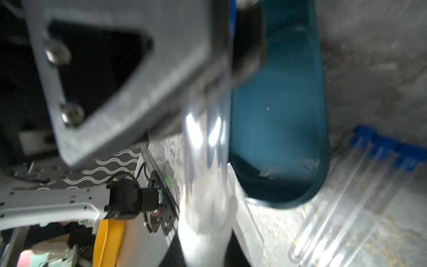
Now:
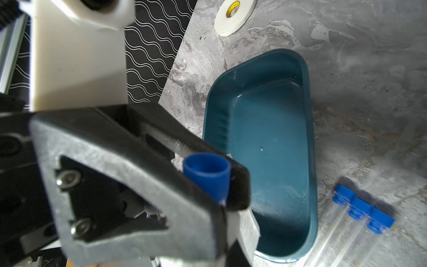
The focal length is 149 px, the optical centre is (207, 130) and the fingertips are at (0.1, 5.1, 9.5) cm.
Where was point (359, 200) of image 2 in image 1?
[384, 139]
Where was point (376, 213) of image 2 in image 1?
[406, 147]
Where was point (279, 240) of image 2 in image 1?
[281, 191]
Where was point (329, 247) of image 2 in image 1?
[347, 198]
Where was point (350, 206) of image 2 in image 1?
[373, 146]
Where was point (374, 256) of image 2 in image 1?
[404, 199]
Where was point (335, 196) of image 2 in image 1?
[353, 139]
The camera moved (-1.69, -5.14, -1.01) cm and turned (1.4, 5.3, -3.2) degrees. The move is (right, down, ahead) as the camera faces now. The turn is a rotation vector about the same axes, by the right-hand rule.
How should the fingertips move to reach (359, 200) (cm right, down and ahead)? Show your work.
Same point in image 1: (384, 139)
Lens distortion: small, but non-square pixels can throw off triangulation
Depth ~ 15.9 cm
Right of the camera ~ 16.3 cm
Down from the camera ~ 7.0 cm
Offset = (right, down, depth) - fingertips = (16.3, 7.0, 15.9) - (0.1, 5.1, 9.5) = (16.2, 1.9, 6.4) cm
Between the fingers? no
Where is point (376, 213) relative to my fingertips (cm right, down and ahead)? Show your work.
Same point in image 1: (406, 147)
Lens distortion: small, but non-square pixels can throw off triangulation
Depth ~ 15.0 cm
Right of the camera ~ 17.1 cm
Down from the camera ~ 7.7 cm
Offset = (right, down, depth) - fingertips = (17.1, 7.7, 15.0) - (0.1, 5.1, 9.5) = (17.0, 2.6, 5.5) cm
Between the fingers? no
